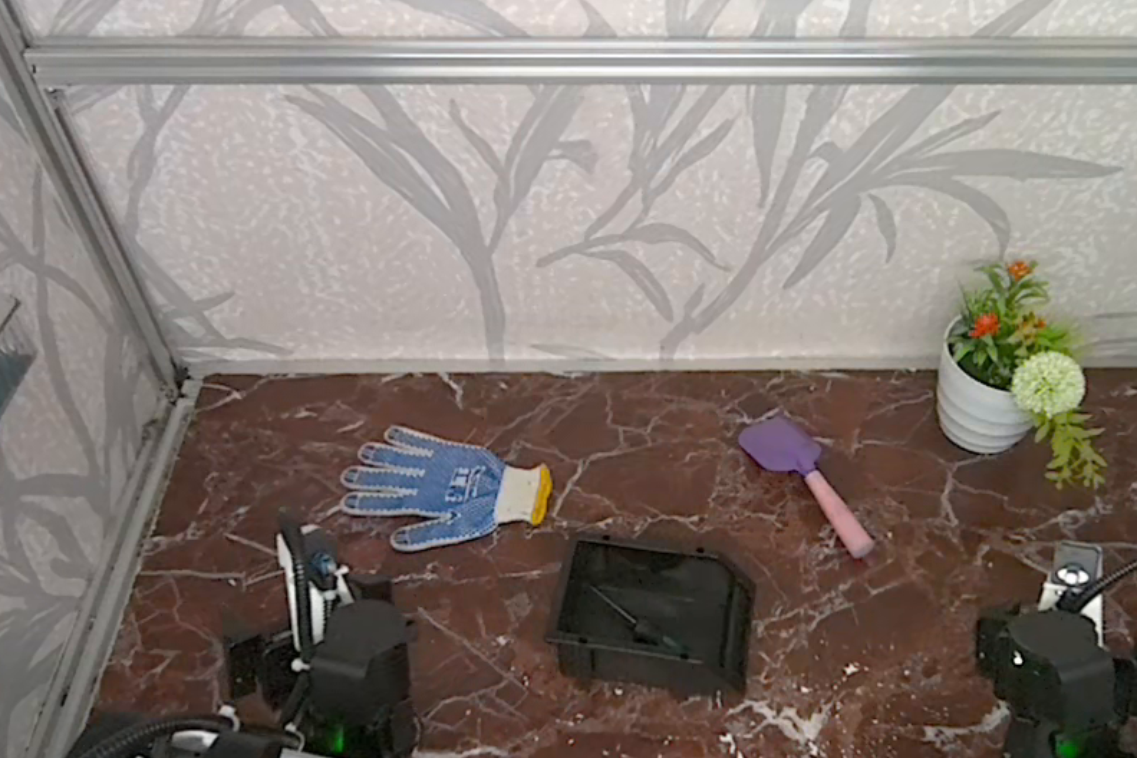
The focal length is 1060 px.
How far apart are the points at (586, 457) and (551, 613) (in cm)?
25.3
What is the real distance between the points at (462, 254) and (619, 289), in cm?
17.8
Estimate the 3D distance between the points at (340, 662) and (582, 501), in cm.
43.8
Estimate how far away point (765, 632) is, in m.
1.01
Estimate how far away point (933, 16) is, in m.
0.96
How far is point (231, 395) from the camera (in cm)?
121.4
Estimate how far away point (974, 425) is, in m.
1.11
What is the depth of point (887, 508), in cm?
111.2
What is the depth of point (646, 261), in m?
1.17
